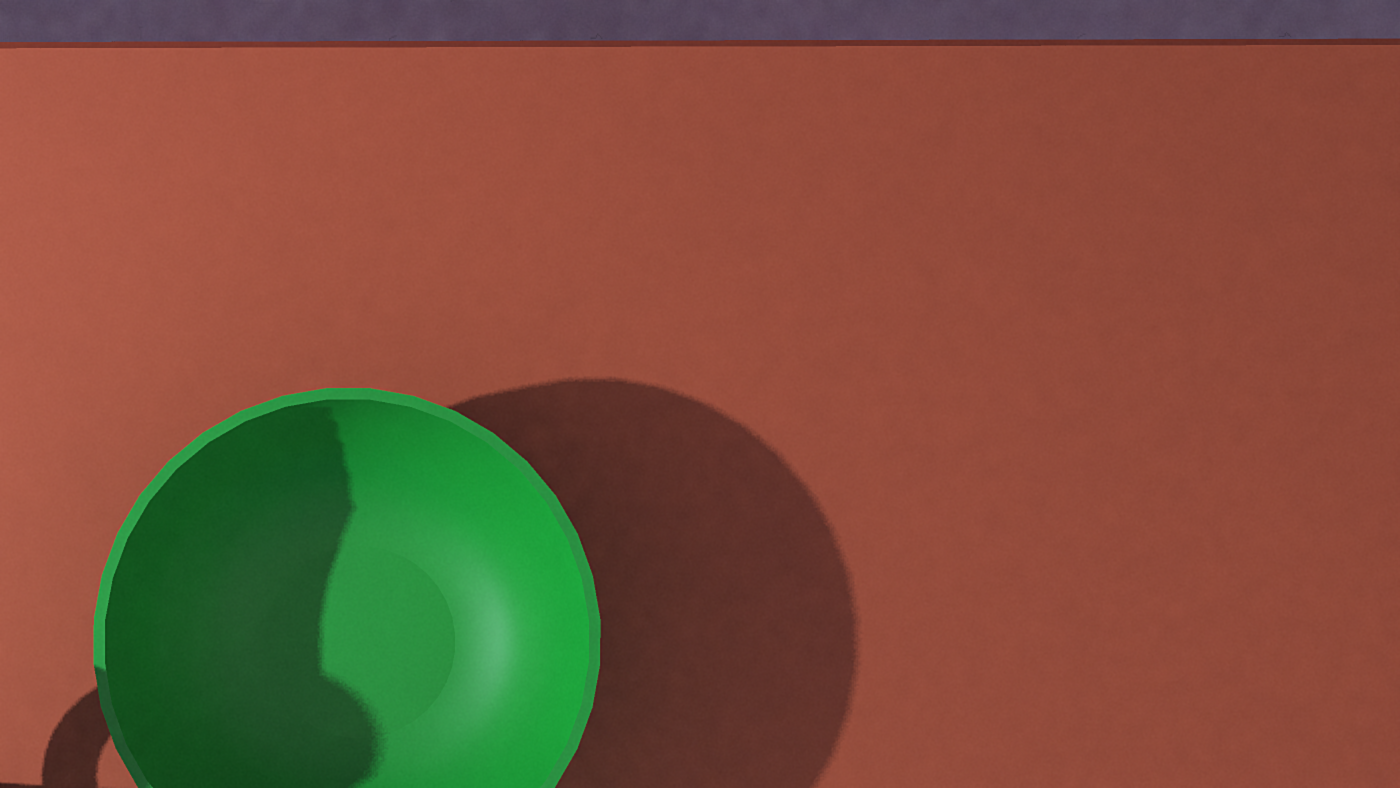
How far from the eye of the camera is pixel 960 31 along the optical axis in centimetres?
208.4

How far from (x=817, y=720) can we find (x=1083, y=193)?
16.1cm

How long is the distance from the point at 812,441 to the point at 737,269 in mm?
51

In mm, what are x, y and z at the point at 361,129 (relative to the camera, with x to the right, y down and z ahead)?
(-93, -72, 1357)

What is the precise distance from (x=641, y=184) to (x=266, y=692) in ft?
0.56

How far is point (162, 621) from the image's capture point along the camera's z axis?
52.39 inches

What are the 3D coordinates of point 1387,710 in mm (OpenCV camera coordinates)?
(187, 86, 1347)

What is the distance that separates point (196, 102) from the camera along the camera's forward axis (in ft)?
4.46

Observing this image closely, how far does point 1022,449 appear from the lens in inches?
53.22

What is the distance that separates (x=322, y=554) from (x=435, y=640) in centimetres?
3.9

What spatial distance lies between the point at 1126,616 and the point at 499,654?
0.17 meters

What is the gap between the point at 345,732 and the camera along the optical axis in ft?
4.41

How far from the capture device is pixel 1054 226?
4.446 feet

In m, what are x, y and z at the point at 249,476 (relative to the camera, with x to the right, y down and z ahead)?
(-0.121, 0.022, 1.332)

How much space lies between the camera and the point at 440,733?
4.407 ft

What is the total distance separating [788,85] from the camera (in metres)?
1.36

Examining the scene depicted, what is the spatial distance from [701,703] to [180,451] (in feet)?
0.53

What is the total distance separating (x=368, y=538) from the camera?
4.419ft
